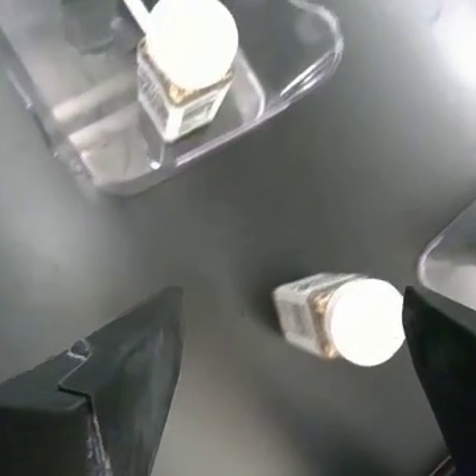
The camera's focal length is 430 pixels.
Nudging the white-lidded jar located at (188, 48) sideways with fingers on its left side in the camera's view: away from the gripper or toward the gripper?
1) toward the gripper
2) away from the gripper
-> 1) toward the gripper
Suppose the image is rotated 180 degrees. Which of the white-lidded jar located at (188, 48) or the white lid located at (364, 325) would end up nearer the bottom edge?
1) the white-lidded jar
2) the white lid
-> 1) the white-lidded jar
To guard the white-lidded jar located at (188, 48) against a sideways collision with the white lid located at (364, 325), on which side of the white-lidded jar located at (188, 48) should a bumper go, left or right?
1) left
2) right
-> 2) right
